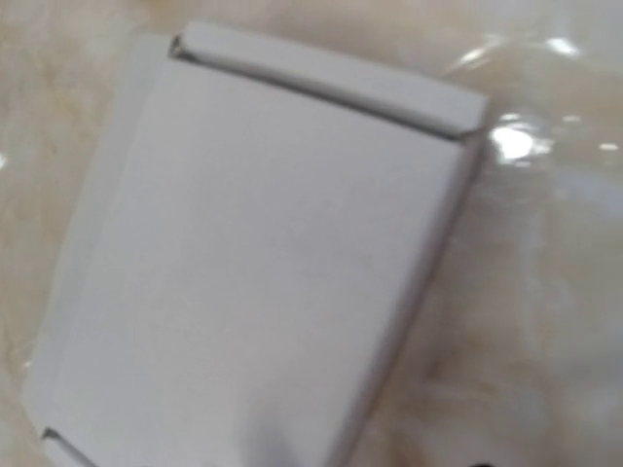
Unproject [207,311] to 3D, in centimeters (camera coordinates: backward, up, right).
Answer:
(-11.5, -1.8, -2.3)

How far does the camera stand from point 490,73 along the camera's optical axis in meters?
0.120

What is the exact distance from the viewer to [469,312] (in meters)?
0.119

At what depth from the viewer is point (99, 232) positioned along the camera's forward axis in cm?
13.1

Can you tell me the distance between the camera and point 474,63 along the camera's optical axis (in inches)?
4.80

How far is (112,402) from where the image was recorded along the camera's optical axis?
12.5 cm

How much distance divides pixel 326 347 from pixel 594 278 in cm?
6.6

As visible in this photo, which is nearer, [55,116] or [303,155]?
[303,155]

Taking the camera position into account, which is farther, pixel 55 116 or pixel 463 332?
pixel 55 116

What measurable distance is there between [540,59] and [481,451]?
10.0 centimetres

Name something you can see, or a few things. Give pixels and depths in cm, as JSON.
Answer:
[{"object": "paper box", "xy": [263, 263], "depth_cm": 11.0}]

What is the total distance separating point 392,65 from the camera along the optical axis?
13.0 centimetres

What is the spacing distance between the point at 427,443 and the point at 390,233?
5.9cm

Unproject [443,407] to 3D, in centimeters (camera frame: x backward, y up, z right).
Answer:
(-11.9, -4.4, 3.5)

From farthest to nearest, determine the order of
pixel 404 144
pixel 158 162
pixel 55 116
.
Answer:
pixel 55 116 > pixel 158 162 > pixel 404 144

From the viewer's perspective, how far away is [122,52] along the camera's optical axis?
16.8 centimetres

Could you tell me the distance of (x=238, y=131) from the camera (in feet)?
0.375

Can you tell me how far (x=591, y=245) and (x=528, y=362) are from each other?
0.032 m
